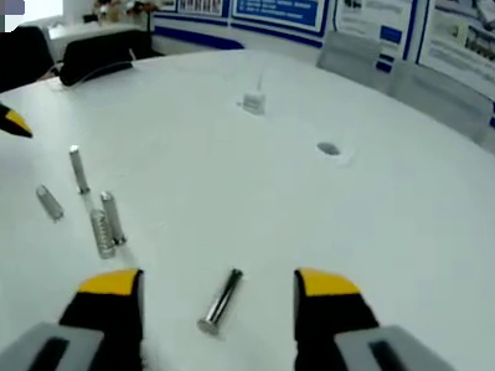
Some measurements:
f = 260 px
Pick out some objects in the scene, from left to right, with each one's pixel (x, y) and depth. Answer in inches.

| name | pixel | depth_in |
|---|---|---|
| silver metal pin | [75, 154] | 9.7 |
| black bag | [89, 58] | 23.8 |
| metal spring | [104, 243] | 8.5 |
| silver metal pin | [109, 207] | 7.7 |
| silver metal pin | [209, 324] | 6.1 |
| gray chair | [355, 58] | 63.0 |

